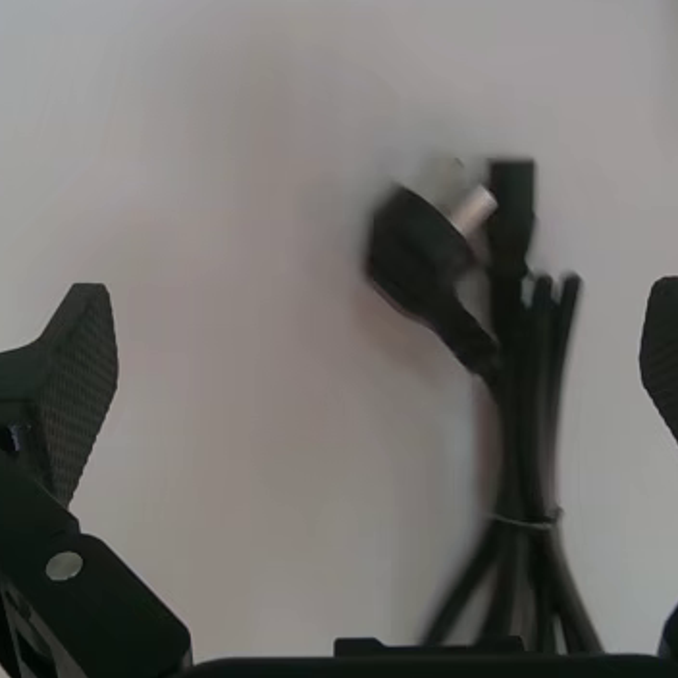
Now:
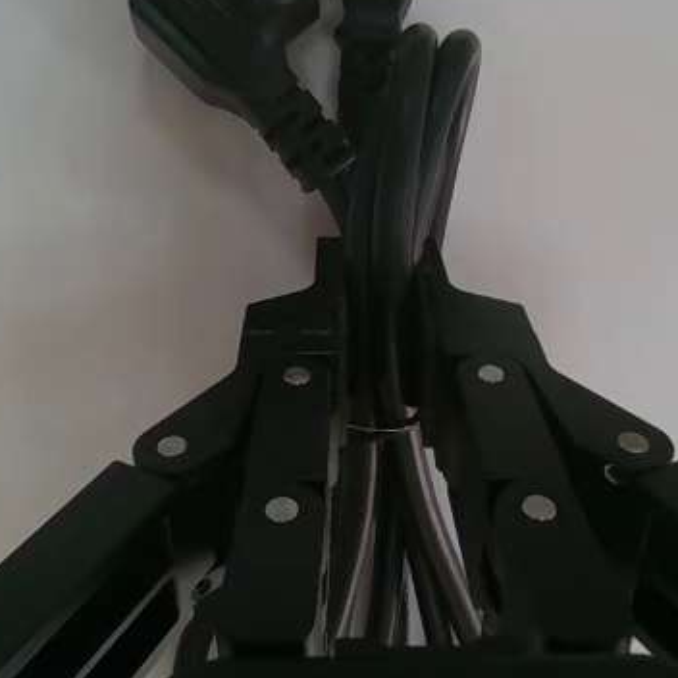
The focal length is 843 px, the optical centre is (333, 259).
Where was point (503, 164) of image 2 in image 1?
[610, 383]
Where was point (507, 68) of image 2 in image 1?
[612, 321]
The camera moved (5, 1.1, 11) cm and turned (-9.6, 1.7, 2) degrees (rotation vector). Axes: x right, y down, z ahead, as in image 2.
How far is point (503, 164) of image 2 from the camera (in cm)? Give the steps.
Match in image 1: (610, 383)
Lens distortion: small
Without the rotation = (610, 383) rotated by (9.6, -1.7, -2) degrees = (582, 231)
Shift in x = 582 - 503 = 79 px
Pixels from centre = 582 - 333 = 249 px
Depth = (focal length * move right - pixels from centre * move ahead) / shift = (843 * 5 - 249 * 11) / 79 = (4215 - 2739) / 79 = 1476 / 79 = 18.7 cm
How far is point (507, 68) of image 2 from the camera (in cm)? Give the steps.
Match in image 1: (612, 321)
Lens distortion: small
Without the rotation = (612, 321) rotated by (9.6, -1.7, -2) degrees = (585, 170)
Shift in y = 170 - 68 = 102 px
Pixels from centre = 170 - 259 = -89 px
Depth = (focal length * move down - pixels from centre * move ahead) / shift = (843 * 1.1 - (-89) * 11) / 102 = (927.3 - (-979)) / 102 = 1906.3 / 102 = 18.7 cm
